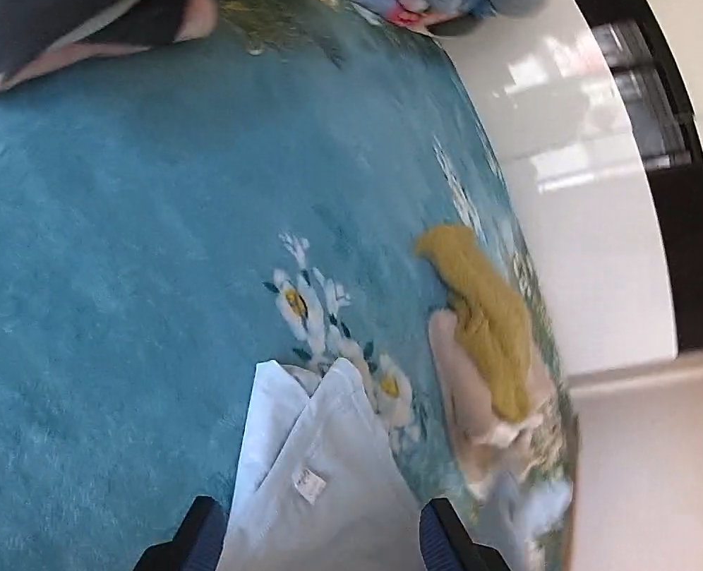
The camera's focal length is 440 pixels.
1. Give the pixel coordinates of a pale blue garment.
[317, 550]
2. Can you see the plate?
Nope
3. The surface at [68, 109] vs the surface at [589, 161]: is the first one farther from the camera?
Nope
